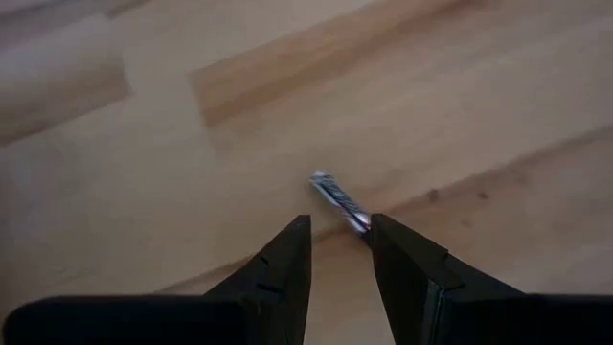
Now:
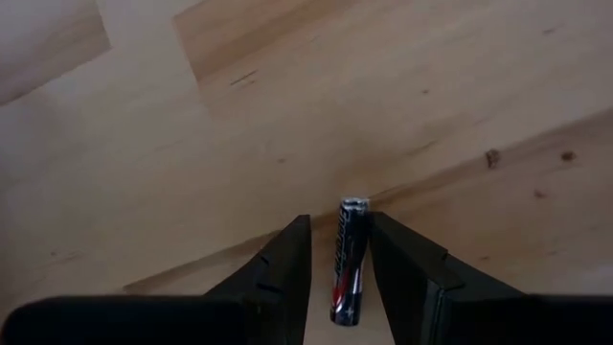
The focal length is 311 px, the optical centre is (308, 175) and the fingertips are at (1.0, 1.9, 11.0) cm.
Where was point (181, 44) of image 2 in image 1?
[194, 94]
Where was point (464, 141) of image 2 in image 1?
[413, 182]
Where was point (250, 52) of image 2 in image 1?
[251, 105]
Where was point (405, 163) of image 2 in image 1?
[371, 197]
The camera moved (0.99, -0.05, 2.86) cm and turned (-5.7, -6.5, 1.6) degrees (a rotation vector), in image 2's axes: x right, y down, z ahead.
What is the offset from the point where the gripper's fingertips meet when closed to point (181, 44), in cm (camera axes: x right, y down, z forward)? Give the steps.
Same point in image 1: (194, 94)
Lens distortion: small
Corrected for the turn = (194, 94) rotated by (5.7, 6.5, -1.6) degrees = (227, 66)
Disparity in x = 227 - 181 = 46 px
Pixels from centre = 227 - 308 = -81 px
Depth = (focal length * move right - pixels from centre * move ahead) / disparity = (311 * 0.99 - (-81) * 2.86) / 46 = (307.89 - (-231.66)) / 46 = 539.55 / 46 = 11.7 cm
Right of the camera = (x - centre x) * depth / focal length = (181 - 308) * 11.7 / 311 = -4.8 cm
Down from the camera = (y - centre y) * depth / focal length = (44 - 175) * 11.7 / 311 = -4.9 cm
From the fingertips = (right, down, depth) - fingertips = (-4.8, -4.9, 11.7) - (1.0, 1.9, 11.0) = (-5.8, -6.8, 0.7) cm
Would the fingertips close on that exact spot? no
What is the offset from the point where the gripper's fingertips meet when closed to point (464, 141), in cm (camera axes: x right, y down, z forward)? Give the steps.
Same point in image 1: (413, 182)
Lens distortion: small
Corrected for the turn = (413, 182) rotated by (5.7, 6.5, -1.6) degrees = (454, 147)
Disparity in x = 454 - 464 = -10 px
Pixels from centre = 454 - 308 = 146 px
Depth = (focal length * move right - pixels from centre * move ahead) / disparity = (311 * 0.99 - 146 * 2.86) / (-10) = (307.89 - 417.56) / (-10) = -109.67 / (-10) = 11.0 cm
Right of the camera = (x - centre x) * depth / focal length = (464 - 308) * 11.0 / 311 = 5.5 cm
Down from the camera = (y - centre y) * depth / focal length = (141 - 175) * 11.0 / 311 = -1.2 cm
From the fingertips = (right, down, depth) - fingertips = (5.5, -1.2, 11.0) - (1.0, 1.9, 11.0) = (4.5, -3.1, 0.0) cm
Would the fingertips close on that exact spot? no
